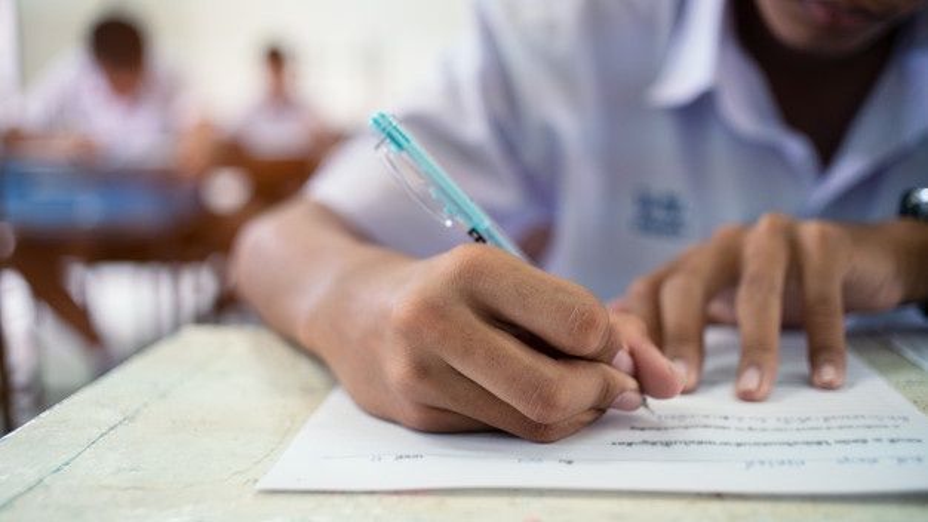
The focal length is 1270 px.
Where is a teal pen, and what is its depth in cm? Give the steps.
Location: (439, 190)
Endpoints: (371, 119), (655, 415)
Apparent span = √((655 − 371)² + (415 − 119)²) = 410 px
Real span ≈ 13.0 cm
Depth = focal length × real span / apparent span = 1270 × 13.0 / 410 = 40.3 cm
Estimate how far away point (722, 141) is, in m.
0.595
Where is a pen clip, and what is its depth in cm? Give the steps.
Location: (417, 186)
Endpoints: (378, 144), (454, 224)
Apparent span = √((454 − 378)² + (224 − 144)²) = 110 px
Real span ≈ 3.5 cm
Depth = focal length × real span / apparent span = 1270 × 3.5 / 110 = 40.4 cm
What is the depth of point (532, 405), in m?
0.357
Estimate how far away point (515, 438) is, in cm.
37.5
